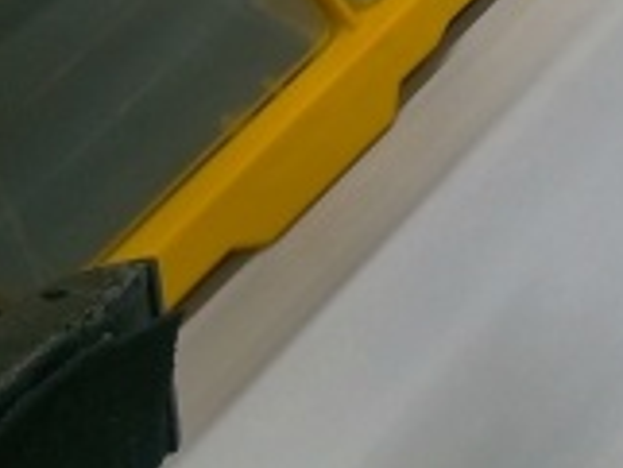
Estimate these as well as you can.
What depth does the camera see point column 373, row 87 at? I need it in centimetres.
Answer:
About 23.5 centimetres.
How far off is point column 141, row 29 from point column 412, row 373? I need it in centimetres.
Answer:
About 10.5 centimetres.
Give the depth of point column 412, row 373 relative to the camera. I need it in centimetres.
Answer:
About 18.5 centimetres.
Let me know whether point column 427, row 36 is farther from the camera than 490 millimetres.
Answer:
Nope.
